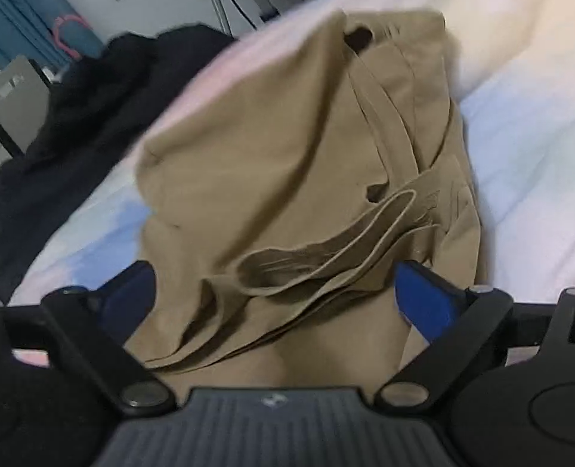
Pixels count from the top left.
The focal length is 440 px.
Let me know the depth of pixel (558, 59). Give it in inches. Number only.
9.7

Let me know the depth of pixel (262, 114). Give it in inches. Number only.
11.6

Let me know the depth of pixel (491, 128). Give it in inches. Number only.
9.9

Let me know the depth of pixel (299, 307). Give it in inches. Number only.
8.3

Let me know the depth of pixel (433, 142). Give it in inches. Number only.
9.3

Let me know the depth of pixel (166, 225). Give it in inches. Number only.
12.5

